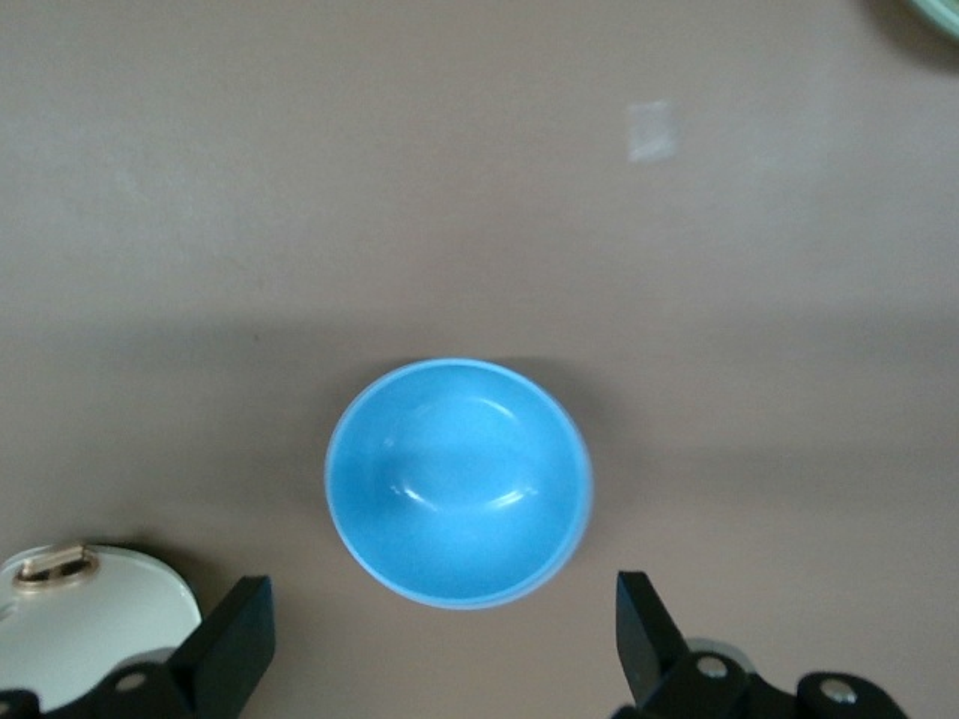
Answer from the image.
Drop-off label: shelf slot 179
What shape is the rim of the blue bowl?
Round

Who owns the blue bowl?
I can't tell from the photo who owns the blue bowl.

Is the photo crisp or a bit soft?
A bit soft

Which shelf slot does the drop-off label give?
Slot 179

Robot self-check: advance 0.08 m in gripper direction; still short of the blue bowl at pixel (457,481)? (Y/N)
Y

